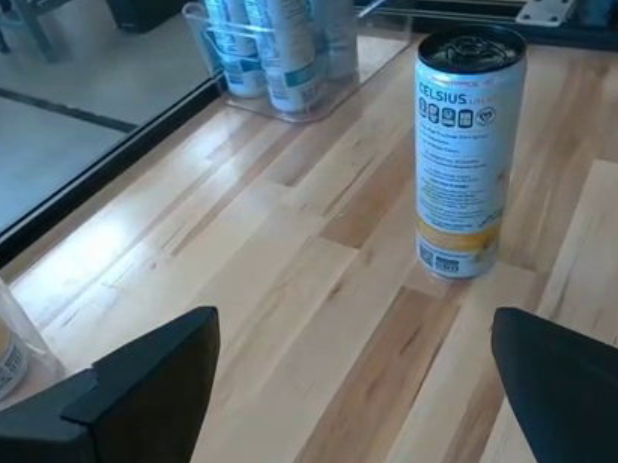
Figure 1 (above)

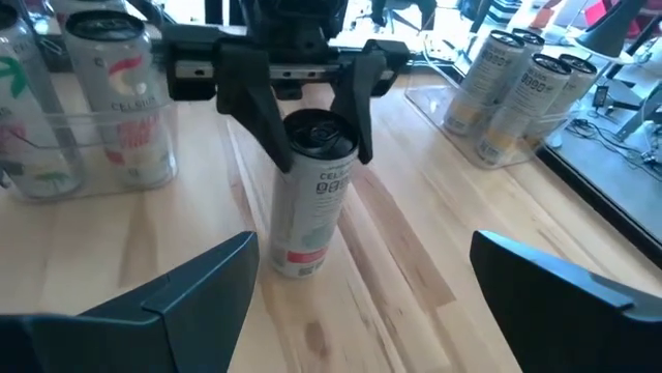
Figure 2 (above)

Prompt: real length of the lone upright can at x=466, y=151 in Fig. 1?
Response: Roughly 15.7cm

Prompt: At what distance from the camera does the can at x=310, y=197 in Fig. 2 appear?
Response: Roughly 23.6cm

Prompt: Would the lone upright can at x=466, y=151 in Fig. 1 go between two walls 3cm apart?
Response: No

